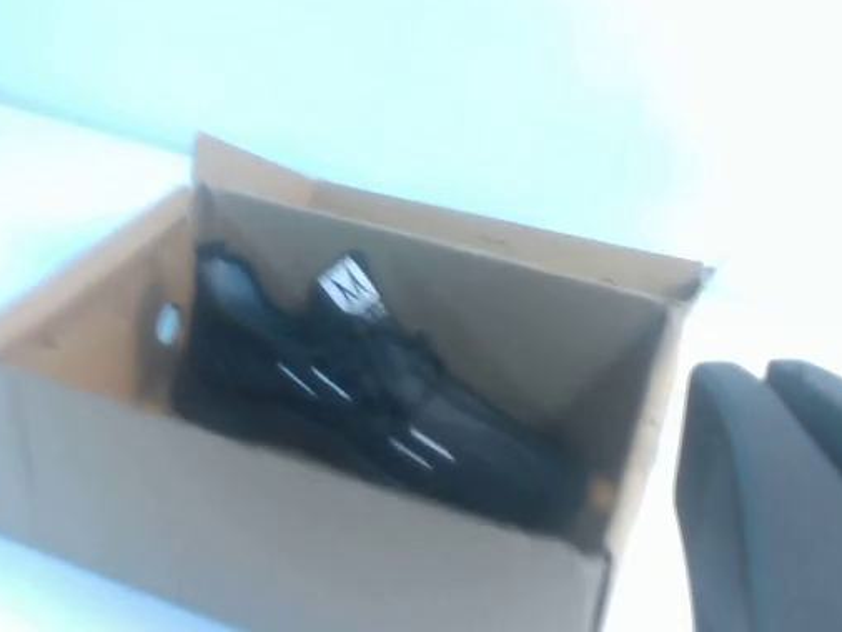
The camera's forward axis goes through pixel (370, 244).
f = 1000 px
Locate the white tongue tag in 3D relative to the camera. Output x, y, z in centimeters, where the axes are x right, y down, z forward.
(-1.4, 2.3, 57.6)
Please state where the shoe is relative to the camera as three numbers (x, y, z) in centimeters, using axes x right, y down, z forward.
(-2.3, 7.9, 56.7)
